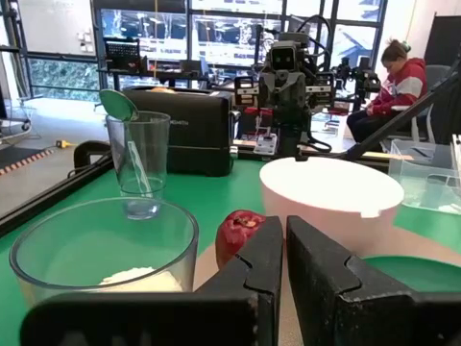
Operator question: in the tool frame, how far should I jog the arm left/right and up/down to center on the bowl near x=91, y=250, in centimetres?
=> 11 cm left; 5 cm down
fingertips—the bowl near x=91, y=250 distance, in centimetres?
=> 14 cm
